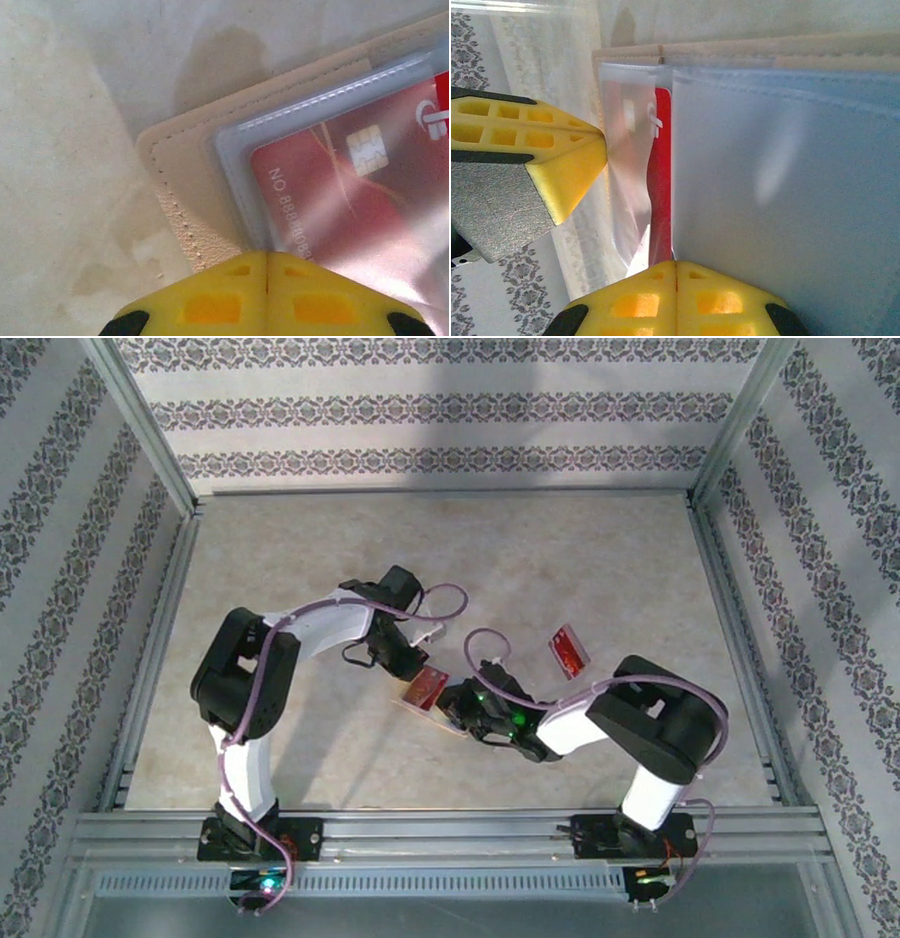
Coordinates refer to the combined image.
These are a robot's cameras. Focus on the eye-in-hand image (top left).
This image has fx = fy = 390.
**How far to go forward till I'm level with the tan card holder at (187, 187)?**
1 centimetre

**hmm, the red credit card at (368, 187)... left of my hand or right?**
right

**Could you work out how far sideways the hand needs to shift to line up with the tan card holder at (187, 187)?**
2 centimetres to the left

